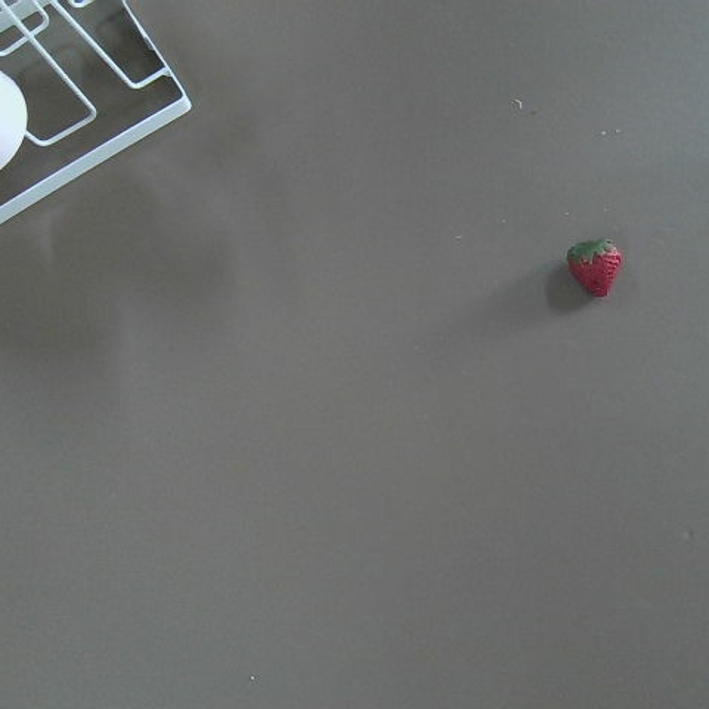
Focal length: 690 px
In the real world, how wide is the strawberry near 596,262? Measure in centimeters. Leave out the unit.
3.1
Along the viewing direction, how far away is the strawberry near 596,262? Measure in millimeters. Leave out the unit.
423
